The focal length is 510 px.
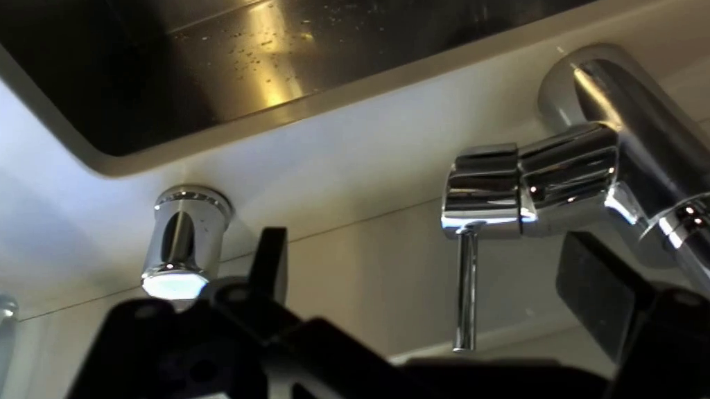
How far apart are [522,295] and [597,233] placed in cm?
5.8

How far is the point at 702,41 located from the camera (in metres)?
0.287

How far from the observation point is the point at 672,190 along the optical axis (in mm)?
221

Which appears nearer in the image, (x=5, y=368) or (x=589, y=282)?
(x=589, y=282)

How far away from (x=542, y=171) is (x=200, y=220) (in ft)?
0.617

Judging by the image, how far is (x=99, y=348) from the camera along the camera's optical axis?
94 millimetres

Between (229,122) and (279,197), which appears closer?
(229,122)

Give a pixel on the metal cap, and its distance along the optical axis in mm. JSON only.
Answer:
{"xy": [186, 237], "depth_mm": 285}

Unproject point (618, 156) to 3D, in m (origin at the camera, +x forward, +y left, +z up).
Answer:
(0.238, -0.119, 0.019)

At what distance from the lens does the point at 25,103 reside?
0.247m

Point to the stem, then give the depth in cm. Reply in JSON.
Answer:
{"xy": [656, 124], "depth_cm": 24.0}

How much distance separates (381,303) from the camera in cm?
30.7

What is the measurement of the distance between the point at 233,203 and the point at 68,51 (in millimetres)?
137

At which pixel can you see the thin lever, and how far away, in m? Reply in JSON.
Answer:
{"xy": [466, 296], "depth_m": 0.237}

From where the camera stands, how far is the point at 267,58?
1.244 feet

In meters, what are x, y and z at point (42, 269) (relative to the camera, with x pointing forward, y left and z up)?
(0.333, 0.211, -0.047)

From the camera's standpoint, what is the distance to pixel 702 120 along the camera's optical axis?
1.086 ft

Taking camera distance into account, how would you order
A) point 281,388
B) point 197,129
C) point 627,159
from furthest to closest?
1. point 197,129
2. point 627,159
3. point 281,388

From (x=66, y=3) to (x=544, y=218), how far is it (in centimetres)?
31.8

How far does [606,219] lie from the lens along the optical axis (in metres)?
0.246
